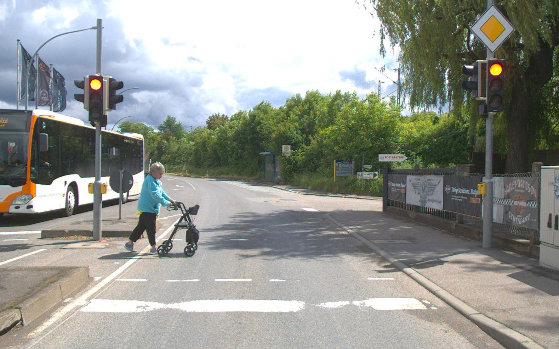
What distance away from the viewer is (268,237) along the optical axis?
11106 mm

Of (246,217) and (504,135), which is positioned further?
(504,135)

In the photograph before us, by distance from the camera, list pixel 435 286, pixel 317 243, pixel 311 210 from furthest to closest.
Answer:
pixel 311 210 > pixel 317 243 > pixel 435 286

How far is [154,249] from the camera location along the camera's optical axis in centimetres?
881

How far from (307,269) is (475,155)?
15385 mm

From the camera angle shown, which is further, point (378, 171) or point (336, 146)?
point (336, 146)

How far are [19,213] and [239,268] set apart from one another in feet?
26.6

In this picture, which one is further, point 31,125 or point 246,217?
point 246,217

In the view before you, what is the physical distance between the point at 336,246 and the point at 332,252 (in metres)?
0.58

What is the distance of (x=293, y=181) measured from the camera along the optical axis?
147ft

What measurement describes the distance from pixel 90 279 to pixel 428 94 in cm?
1569

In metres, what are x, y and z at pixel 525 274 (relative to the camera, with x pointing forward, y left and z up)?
(6.78, -3.27, -1.27)

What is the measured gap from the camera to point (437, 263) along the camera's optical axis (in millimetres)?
7699

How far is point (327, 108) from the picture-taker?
42.2 m

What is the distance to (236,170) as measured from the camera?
2665 inches

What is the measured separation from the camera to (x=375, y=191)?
33131mm

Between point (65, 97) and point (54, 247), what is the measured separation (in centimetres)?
2932

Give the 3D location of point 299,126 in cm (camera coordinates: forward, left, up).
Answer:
(4710, -183, 421)

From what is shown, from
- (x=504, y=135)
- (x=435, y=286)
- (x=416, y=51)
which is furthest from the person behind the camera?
(x=504, y=135)

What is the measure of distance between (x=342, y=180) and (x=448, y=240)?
25152mm

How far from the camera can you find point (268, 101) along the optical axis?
64331 mm

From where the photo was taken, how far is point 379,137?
121ft

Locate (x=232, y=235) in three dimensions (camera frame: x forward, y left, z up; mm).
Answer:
(11360, 1042, -1301)
